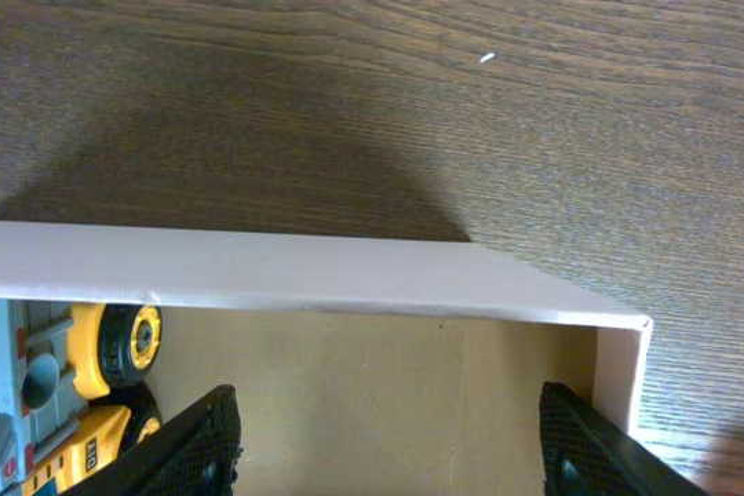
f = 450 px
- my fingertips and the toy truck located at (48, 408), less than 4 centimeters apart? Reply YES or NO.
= NO.
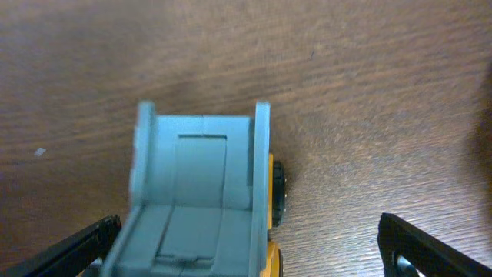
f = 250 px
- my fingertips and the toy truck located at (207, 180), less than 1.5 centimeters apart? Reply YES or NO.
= NO.
